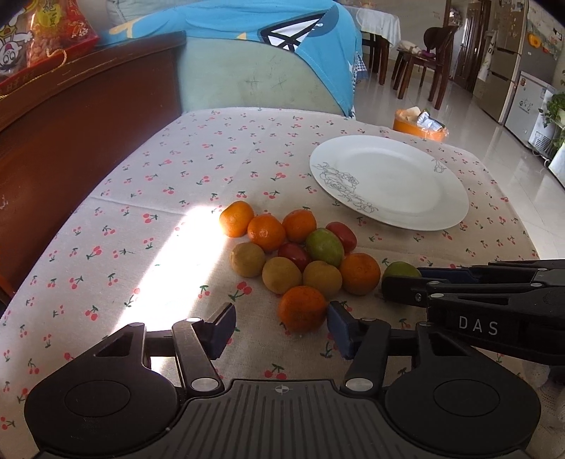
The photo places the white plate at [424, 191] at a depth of 288 millimeters.
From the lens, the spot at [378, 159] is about 333 millimeters away.
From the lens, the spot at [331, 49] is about 335 millimeters away.
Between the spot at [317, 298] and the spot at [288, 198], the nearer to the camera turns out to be the spot at [317, 298].
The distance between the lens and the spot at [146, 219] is 240 millimeters.
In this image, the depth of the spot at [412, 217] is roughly 247 millimeters.
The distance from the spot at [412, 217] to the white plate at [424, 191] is 69 millimeters.
